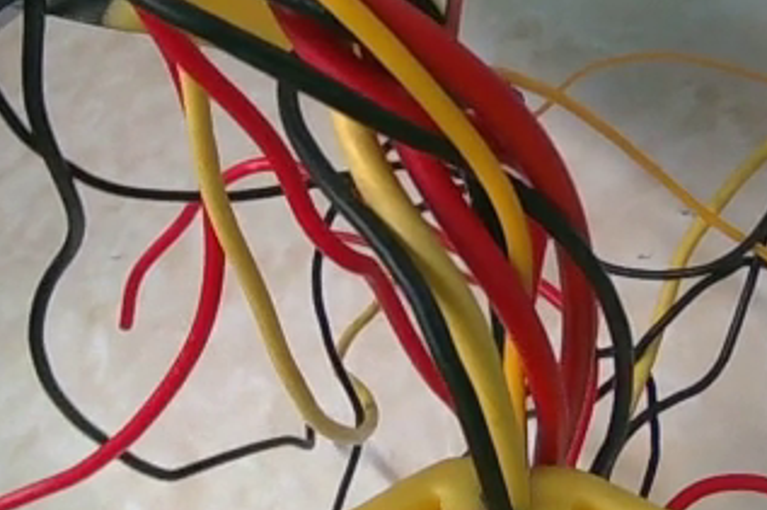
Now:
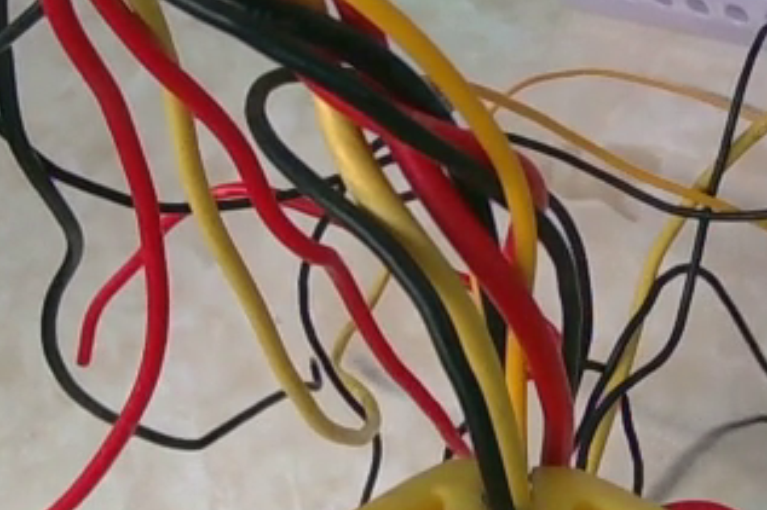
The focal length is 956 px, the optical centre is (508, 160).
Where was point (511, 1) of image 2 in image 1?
out of view
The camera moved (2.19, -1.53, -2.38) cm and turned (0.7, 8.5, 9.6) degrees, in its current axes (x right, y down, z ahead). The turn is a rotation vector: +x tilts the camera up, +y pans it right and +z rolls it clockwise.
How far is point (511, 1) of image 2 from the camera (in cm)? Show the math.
Same point in image 1: out of view, so can't triangulate
Depth by eye ≈ 39.5 cm
